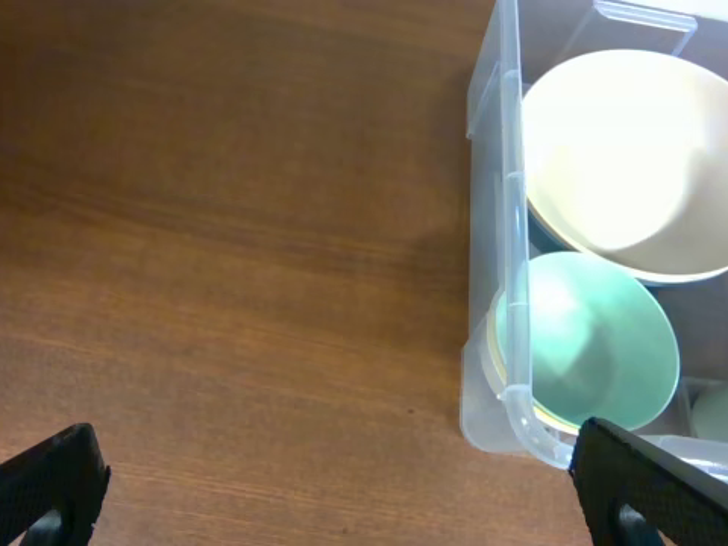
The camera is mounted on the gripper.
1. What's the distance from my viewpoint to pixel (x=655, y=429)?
About 14.5 inches.
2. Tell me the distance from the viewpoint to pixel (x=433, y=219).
About 16.7 inches.
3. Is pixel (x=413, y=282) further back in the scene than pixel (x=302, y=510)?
Yep.
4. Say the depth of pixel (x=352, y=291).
About 15.2 inches.
